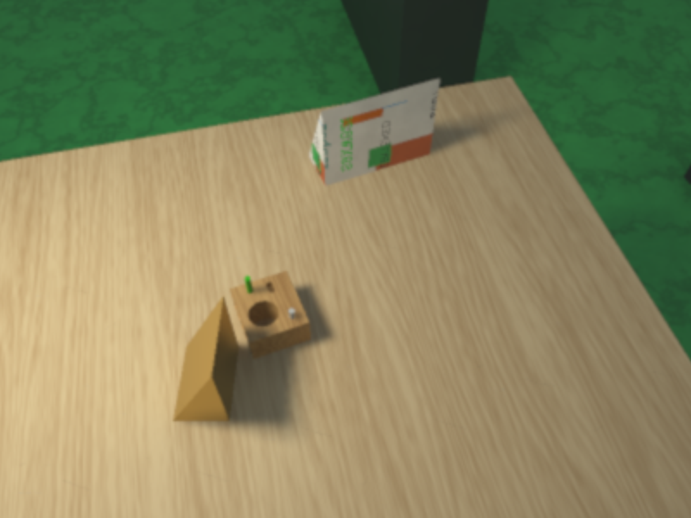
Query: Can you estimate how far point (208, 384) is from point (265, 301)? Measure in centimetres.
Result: 14.3
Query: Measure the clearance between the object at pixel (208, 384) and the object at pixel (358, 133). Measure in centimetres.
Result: 26.6
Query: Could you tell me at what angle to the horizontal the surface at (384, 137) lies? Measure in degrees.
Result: 90
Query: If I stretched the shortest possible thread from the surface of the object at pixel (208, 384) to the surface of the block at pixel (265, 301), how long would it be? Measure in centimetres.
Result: 1.0
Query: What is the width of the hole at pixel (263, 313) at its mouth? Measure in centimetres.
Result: 3.4
